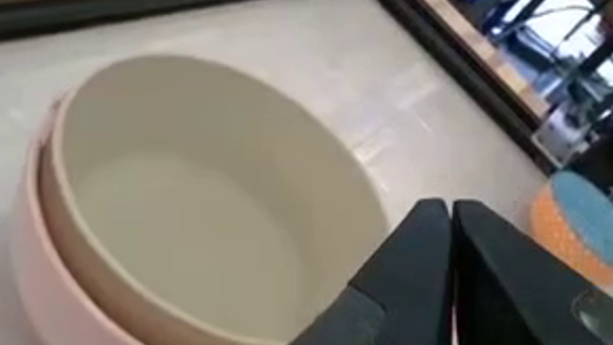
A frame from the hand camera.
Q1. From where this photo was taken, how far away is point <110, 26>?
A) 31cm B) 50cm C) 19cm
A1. B

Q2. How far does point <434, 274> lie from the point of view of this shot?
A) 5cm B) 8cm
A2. B

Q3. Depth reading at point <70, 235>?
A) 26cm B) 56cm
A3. A

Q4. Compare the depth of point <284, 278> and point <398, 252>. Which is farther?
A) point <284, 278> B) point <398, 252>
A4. A

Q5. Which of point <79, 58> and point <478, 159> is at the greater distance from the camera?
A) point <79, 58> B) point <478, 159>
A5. B

